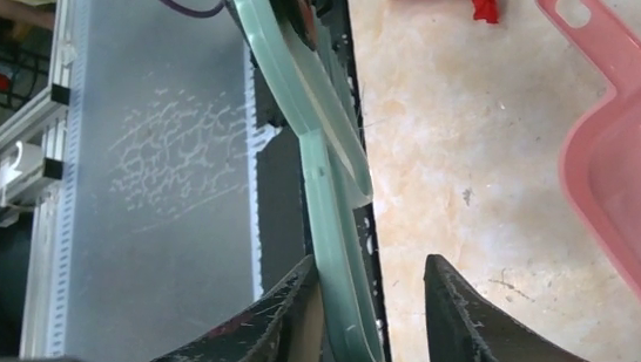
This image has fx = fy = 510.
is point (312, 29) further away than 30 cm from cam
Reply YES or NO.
NO
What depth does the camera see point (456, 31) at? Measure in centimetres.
37.3 cm
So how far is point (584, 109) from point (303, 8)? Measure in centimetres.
20.9 cm
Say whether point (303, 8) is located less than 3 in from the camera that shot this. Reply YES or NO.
NO
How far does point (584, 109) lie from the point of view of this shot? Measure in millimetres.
295 mm
